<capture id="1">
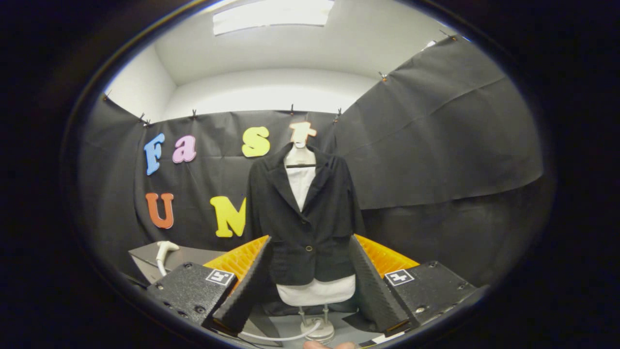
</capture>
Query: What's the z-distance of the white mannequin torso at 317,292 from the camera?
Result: About 449 mm from the camera.
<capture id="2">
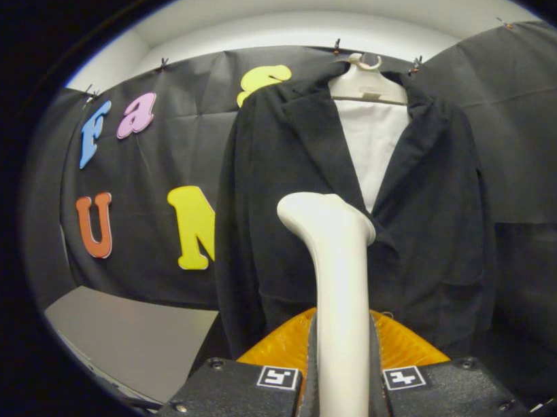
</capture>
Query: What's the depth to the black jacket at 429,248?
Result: Looks like 231 mm.
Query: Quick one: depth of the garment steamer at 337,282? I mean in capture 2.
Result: 114 mm from the camera.
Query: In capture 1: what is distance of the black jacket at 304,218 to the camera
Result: 543 mm.
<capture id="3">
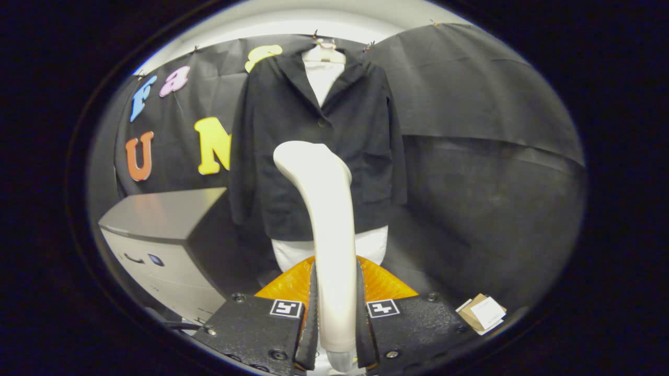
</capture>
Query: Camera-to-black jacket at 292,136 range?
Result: Somewhere near 345 mm.
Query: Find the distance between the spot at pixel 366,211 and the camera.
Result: Approximately 400 mm.
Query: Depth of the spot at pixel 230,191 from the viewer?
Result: It's about 342 mm away.
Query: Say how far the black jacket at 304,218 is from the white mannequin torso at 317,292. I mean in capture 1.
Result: They're about 373 mm apart.
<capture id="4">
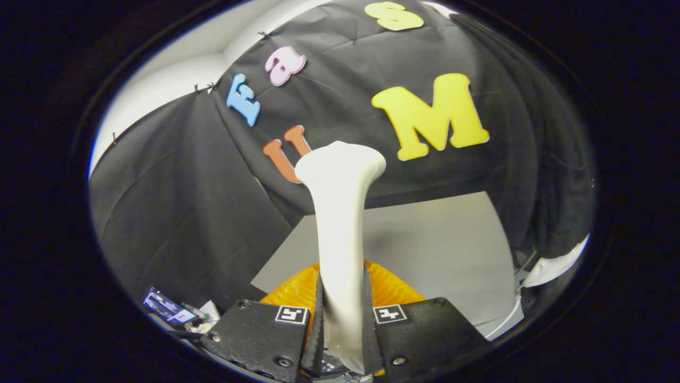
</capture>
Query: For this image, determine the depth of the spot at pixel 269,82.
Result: Close to 565 mm.
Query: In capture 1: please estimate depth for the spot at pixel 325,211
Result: Roughly 588 mm.
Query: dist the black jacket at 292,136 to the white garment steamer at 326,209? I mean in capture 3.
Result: Looks like 277 mm.
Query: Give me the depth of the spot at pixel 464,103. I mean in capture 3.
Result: I'd say 355 mm.
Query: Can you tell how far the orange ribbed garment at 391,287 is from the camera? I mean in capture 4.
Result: It's 93 mm away.
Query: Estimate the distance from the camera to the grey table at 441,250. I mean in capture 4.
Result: I'd say 251 mm.
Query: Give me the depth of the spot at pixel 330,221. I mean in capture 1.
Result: Close to 567 mm.
